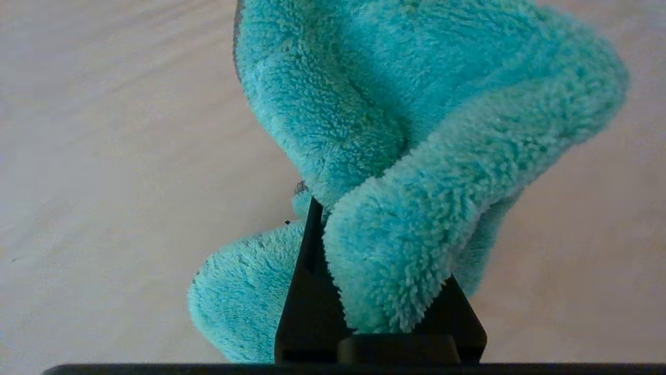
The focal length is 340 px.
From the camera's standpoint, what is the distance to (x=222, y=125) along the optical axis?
0.589 feet

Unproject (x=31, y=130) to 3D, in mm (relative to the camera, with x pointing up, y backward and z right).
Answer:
(29, -164, -150)

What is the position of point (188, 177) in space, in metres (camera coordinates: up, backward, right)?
(0.005, -0.167, -0.073)

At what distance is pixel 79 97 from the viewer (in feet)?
0.569

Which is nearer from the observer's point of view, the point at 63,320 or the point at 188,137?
the point at 63,320

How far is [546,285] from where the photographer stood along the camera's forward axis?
0.580 ft

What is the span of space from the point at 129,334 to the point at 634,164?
0.988 feet

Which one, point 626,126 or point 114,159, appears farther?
point 626,126

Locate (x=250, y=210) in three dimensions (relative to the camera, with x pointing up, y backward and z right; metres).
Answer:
(-0.011, -0.166, -0.042)

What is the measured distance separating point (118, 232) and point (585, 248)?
0.801 feet

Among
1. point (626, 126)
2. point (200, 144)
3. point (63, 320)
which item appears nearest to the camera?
point (63, 320)

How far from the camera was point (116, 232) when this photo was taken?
153 mm

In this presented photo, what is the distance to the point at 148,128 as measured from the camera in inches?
6.79

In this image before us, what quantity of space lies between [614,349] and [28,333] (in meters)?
0.271

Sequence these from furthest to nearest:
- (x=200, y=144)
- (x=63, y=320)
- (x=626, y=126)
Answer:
(x=626, y=126), (x=200, y=144), (x=63, y=320)

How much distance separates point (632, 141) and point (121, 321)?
31.3 centimetres

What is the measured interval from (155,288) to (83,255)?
0.115ft

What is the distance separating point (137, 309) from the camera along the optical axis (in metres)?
0.144

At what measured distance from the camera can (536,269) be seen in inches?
7.05

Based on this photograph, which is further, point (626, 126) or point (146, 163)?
point (626, 126)

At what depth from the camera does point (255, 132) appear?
0.181 meters

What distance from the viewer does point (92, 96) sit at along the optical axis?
17.5cm

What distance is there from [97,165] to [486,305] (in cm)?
20.4
